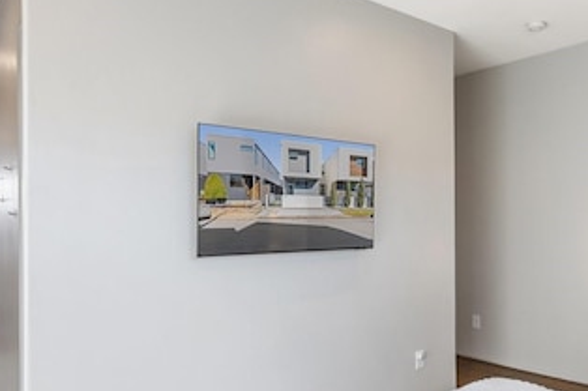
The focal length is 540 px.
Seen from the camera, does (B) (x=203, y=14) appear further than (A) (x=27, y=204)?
Yes

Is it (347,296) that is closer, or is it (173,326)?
(173,326)

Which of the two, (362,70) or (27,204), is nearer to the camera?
(27,204)

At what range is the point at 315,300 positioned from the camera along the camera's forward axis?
10.1ft

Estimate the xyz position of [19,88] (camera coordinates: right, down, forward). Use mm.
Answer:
(-1076, -423, 2482)

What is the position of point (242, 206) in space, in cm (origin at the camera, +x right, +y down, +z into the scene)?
(-23, 6, 278)

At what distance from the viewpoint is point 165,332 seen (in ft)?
8.57

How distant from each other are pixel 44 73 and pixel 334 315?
6.03 feet

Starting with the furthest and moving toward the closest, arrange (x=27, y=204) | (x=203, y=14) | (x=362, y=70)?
(x=362, y=70) > (x=203, y=14) > (x=27, y=204)

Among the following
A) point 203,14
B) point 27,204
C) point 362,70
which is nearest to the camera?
point 27,204

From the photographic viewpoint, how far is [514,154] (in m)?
4.34

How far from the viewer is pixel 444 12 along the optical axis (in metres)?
3.46

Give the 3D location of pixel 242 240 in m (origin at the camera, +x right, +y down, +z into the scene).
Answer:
(-0.23, 0.23, 2.78)

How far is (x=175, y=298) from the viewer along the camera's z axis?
2649 mm

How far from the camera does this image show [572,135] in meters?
3.90

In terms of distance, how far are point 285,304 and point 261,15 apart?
1536 millimetres

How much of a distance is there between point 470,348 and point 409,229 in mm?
1884

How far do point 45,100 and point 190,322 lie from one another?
3.70 feet

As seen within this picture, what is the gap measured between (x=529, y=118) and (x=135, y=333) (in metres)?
3.35

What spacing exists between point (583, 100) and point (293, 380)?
2933 mm

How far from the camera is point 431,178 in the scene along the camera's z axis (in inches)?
143

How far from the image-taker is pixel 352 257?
3.23m

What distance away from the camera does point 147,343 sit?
257 cm
